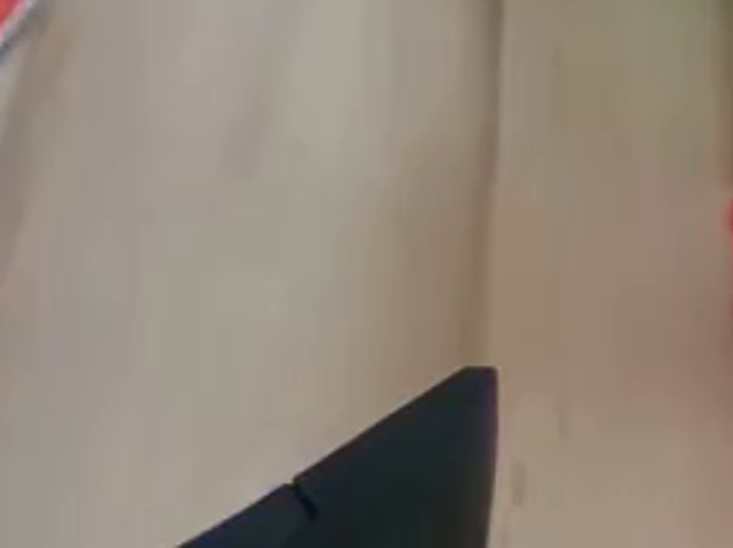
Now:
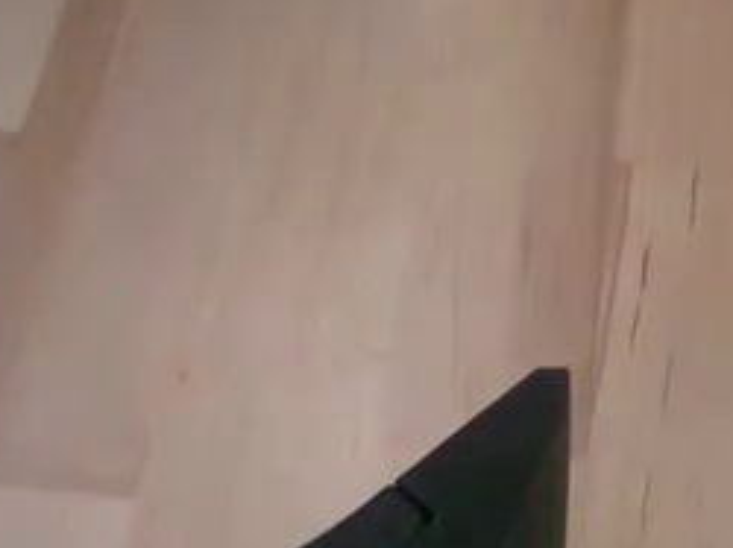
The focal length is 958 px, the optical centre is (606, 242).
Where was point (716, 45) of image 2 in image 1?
[575, 258]
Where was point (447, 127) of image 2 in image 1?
[321, 364]
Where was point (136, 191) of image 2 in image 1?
[15, 460]
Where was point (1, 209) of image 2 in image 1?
out of view
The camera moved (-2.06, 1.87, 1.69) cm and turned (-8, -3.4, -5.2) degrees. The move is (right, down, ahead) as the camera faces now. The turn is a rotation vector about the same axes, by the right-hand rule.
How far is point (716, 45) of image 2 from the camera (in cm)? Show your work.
Match in image 1: (575, 258)
Lens distortion: small
Corrected for the turn = (575, 258) rotated by (8, 3.4, 5.2) degrees = (637, 123)
Disparity in x = 637 - 716 = -79 px
Pixels from centre = 637 - 606 = 31 px
Depth = (focal length * move right - pixels from centre * move ahead) / disparity = (958 * (-2.06) - 31 * 1.69) / (-79) = (-1973.48 - 52.39) / (-79) = -2025.87 / (-79) = 25.6 cm
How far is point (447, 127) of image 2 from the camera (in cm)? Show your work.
Match in image 1: (321, 364)
Lens distortion: small
Corrected for the turn = (321, 364) rotated by (8, 3.4, 5.2) degrees = (380, 206)
Disparity in y = 206 - 127 = 79 px
Pixels from centre = 206 - 242 = -36 px
Depth = (focal length * move down - pixels from centre * move ahead) / disparity = (958 * 1.87 - (-36) * 1.69) / 79 = (1791.46 - (-60.84)) / 79 = 1852.3 / 79 = 23.4 cm
